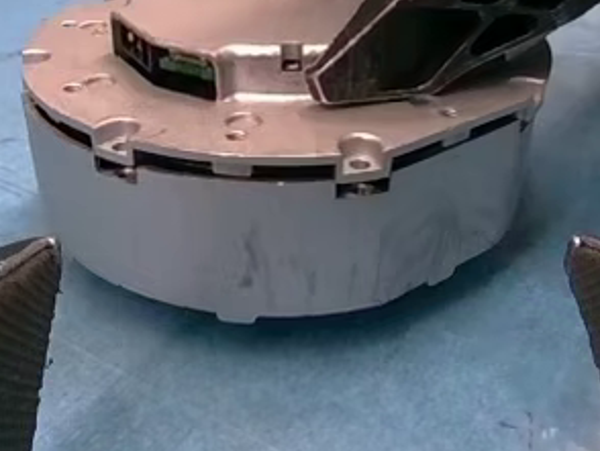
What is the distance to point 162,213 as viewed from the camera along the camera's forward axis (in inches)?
4.72

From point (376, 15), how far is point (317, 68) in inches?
0.45

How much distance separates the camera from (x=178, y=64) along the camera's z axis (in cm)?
12.6

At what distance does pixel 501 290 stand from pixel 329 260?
1.57 inches

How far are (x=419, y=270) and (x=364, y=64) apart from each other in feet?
0.112

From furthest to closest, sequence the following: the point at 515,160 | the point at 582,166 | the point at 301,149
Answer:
the point at 582,166, the point at 515,160, the point at 301,149

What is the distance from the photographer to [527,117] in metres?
0.130

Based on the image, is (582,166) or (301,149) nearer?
(301,149)

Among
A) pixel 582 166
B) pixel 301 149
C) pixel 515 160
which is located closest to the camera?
pixel 301 149

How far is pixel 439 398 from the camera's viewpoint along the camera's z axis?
0.409 ft

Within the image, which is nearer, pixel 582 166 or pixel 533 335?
pixel 533 335

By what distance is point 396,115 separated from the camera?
12.2cm

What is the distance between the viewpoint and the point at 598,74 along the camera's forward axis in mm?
229

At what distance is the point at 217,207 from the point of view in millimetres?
117

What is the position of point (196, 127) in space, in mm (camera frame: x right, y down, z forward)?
(-15, -14, 118)

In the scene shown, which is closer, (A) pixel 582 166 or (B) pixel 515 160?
(B) pixel 515 160

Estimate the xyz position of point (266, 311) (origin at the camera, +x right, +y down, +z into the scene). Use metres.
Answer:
(-0.005, 0.013, 0.127)

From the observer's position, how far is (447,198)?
0.412 feet

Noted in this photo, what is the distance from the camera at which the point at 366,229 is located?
0.121 metres

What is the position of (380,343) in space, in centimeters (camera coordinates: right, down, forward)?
(1.3, 2.0, 13.5)

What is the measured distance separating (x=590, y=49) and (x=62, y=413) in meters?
0.191

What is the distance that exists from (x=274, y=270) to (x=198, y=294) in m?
0.013

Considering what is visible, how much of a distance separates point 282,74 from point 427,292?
49 mm
